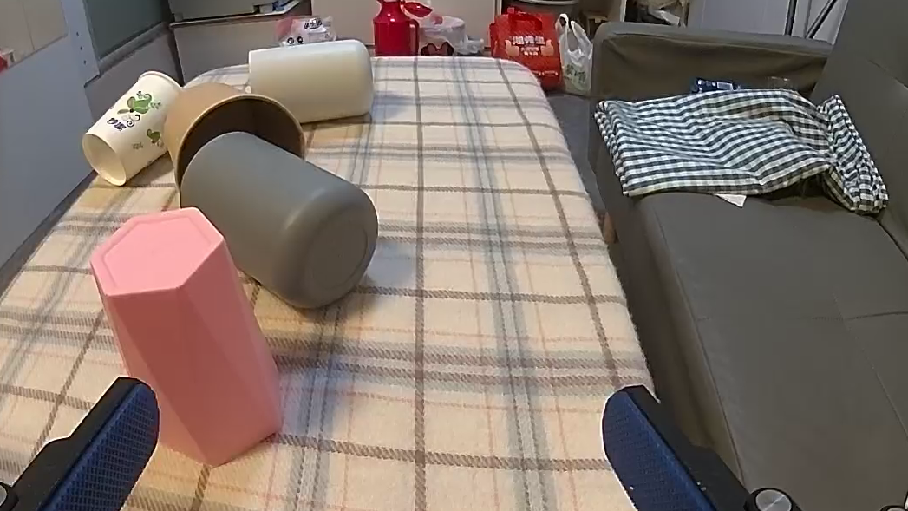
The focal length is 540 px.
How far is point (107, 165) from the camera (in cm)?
39.1
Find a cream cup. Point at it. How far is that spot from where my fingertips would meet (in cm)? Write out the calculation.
Where the fingertips would meet: pixel (387, 379), depth: about 12.9 cm
Cream cup: pixel (310, 82), depth: about 42.7 cm
Ahead = object depth - fingertip depth = 42.7 - 12.9 = 29.8 cm
Right of the fingertips: about -6.1 cm
Down from the fingertips: about -15.9 cm
Straight-line distance = sqrt(ahead^2 + right^2 + down^2) = sqrt(29.8^2 + (-6.1)^2 + (-15.9)^2) = 34.3 cm
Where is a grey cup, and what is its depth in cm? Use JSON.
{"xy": [289, 226], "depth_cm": 24.7}
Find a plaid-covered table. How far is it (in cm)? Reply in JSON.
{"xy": [471, 343], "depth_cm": 25.8}
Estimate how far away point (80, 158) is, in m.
1.46
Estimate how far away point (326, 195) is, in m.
0.25
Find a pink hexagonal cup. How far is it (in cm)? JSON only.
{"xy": [189, 334], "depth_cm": 17.4}
